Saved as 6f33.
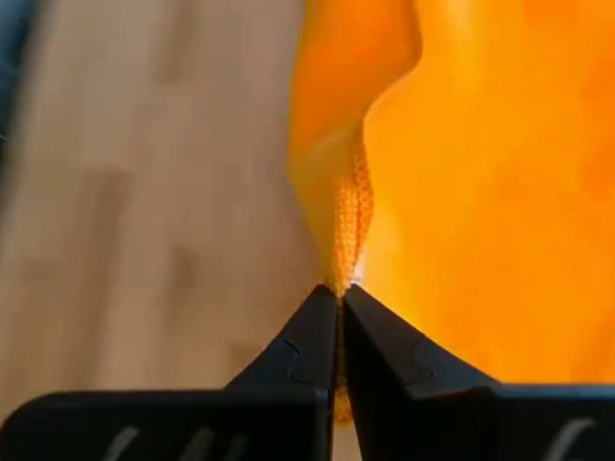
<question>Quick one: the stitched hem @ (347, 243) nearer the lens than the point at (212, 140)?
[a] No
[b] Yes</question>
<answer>[b] Yes</answer>
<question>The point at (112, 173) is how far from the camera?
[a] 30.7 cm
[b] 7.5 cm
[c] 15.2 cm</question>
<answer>[a] 30.7 cm</answer>
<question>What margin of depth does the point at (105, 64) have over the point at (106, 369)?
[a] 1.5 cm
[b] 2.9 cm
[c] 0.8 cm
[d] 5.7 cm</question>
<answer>[d] 5.7 cm</answer>
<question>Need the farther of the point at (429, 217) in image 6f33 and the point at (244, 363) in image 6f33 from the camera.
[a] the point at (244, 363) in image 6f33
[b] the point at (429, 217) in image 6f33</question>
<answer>[a] the point at (244, 363) in image 6f33</answer>
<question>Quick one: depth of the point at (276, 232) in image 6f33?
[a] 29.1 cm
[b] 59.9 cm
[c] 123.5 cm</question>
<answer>[a] 29.1 cm</answer>
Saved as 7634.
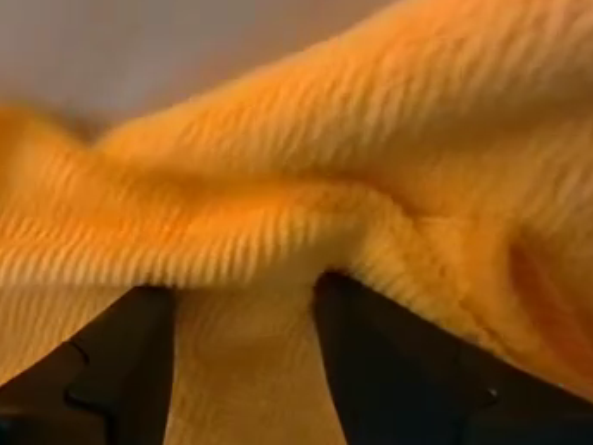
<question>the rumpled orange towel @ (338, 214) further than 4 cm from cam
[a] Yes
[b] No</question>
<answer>[a] Yes</answer>
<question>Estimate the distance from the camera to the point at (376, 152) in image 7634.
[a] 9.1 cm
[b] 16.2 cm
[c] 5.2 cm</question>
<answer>[a] 9.1 cm</answer>
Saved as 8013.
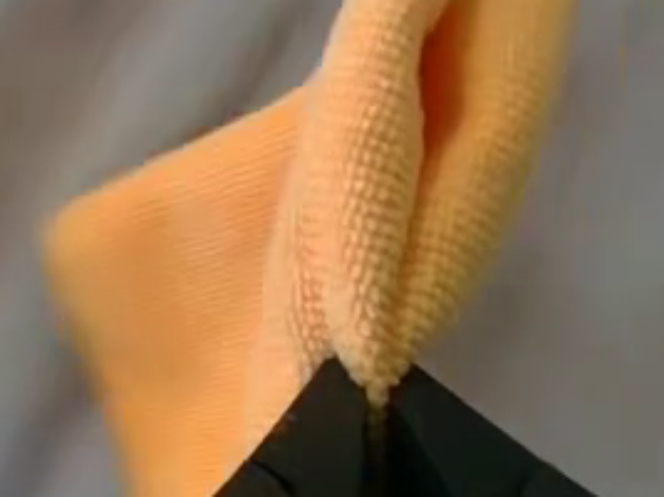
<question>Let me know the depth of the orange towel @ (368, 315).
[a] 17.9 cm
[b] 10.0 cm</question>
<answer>[b] 10.0 cm</answer>
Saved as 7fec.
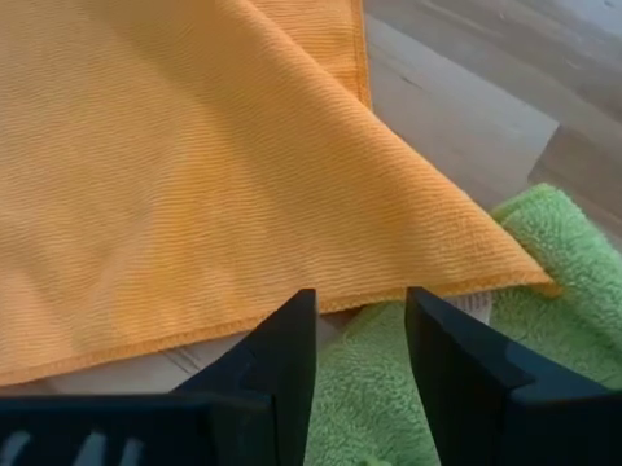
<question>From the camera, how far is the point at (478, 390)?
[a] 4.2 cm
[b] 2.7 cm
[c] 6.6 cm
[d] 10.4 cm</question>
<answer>[c] 6.6 cm</answer>
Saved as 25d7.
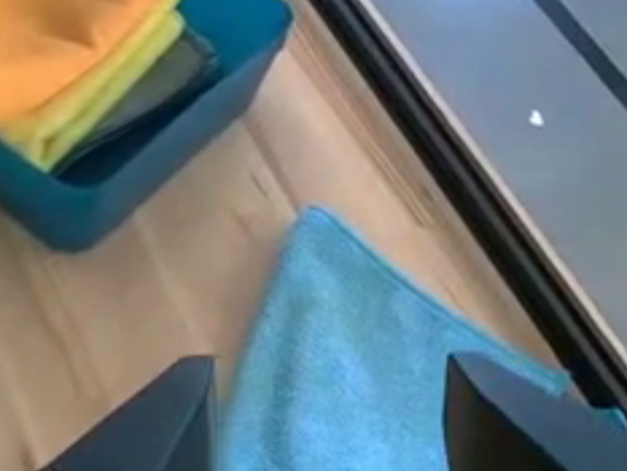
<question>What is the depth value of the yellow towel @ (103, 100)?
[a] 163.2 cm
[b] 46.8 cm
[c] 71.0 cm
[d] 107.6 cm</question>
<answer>[b] 46.8 cm</answer>
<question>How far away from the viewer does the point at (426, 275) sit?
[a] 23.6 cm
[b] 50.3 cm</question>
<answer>[b] 50.3 cm</answer>
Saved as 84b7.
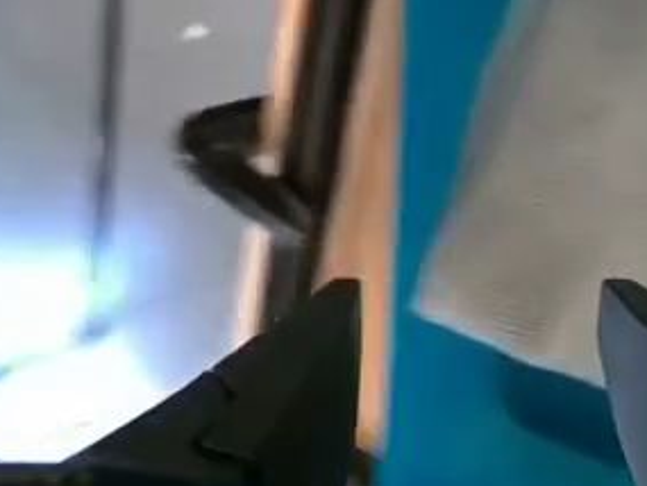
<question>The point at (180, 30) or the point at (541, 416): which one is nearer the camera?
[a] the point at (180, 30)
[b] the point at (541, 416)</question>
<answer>[b] the point at (541, 416)</answer>
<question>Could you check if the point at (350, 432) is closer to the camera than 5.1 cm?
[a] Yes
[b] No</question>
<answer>[b] No</answer>
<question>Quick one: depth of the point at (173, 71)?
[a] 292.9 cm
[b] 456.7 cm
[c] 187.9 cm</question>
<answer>[c] 187.9 cm</answer>
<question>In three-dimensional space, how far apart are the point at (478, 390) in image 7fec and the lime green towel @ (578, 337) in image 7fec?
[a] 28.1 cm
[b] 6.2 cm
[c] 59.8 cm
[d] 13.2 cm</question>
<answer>[d] 13.2 cm</answer>
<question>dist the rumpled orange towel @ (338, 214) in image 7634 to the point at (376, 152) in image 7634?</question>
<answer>1.2 cm</answer>
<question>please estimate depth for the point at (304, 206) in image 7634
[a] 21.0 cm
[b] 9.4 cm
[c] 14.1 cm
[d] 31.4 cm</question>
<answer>[b] 9.4 cm</answer>
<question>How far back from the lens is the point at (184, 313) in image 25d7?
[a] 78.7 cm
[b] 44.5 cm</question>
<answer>[b] 44.5 cm</answer>
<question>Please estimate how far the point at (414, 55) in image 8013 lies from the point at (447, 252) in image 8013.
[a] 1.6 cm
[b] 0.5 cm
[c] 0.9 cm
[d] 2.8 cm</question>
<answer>[d] 2.8 cm</answer>
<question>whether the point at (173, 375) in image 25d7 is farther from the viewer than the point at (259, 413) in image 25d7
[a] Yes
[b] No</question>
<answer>[b] No</answer>
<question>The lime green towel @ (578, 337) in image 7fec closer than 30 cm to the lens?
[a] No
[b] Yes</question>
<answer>[b] Yes</answer>
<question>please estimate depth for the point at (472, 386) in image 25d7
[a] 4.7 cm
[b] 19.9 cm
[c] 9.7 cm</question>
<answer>[c] 9.7 cm</answer>
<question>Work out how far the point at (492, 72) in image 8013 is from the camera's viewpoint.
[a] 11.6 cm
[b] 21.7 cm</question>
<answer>[a] 11.6 cm</answer>
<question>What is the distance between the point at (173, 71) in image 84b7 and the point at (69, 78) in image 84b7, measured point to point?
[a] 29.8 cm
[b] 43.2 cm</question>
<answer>[b] 43.2 cm</answer>
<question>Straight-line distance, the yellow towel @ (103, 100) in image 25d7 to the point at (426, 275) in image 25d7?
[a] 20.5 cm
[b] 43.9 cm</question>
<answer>[a] 20.5 cm</answer>
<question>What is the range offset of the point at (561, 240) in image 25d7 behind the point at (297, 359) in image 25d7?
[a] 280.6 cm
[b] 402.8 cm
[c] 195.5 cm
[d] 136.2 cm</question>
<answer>[d] 136.2 cm</answer>
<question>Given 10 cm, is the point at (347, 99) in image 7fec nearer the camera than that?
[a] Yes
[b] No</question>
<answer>[b] No</answer>
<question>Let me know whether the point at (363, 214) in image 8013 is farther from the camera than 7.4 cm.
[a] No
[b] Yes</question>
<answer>[b] Yes</answer>
